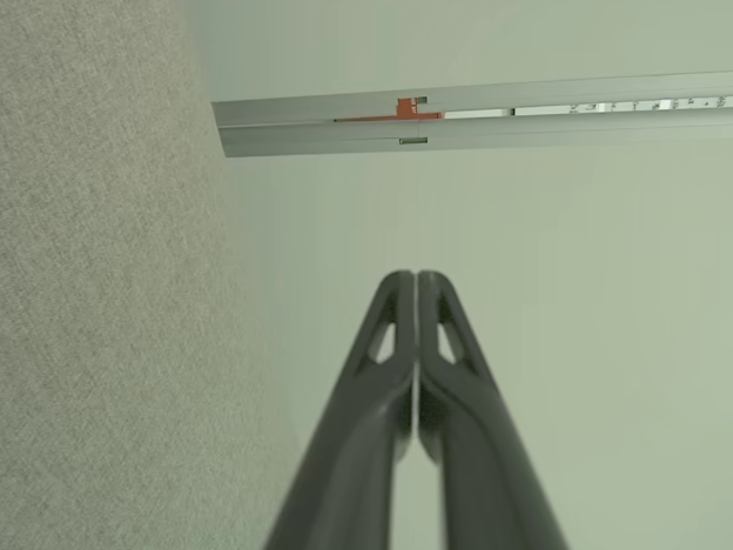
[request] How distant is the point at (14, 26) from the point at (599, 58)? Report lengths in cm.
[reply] Approximately 58.8 centimetres
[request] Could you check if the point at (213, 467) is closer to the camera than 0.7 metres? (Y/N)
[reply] Y
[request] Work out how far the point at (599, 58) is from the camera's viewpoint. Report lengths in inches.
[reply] Approximately 24.3 inches
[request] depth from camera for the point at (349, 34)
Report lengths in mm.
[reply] Approximately 639 millimetres
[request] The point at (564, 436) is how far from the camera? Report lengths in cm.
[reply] Approximately 95.1 centimetres
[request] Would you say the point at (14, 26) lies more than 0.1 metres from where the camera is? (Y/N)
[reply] Y
